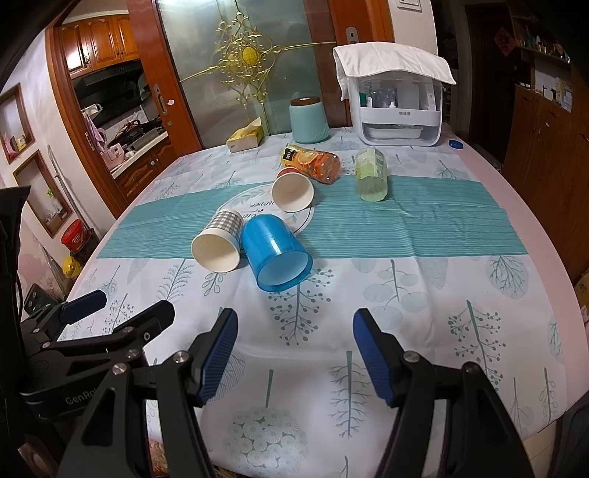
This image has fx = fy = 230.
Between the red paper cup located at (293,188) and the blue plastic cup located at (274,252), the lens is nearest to the blue plastic cup.
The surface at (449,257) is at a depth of 27 cm.
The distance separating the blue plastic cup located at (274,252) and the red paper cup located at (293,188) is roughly 16 cm.
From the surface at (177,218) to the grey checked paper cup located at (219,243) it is 24 cm.
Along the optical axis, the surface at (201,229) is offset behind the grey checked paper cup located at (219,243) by 11 cm.
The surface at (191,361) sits 8 cm from the camera.
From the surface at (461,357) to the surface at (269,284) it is 25 cm.
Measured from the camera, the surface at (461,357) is 18 cm away.
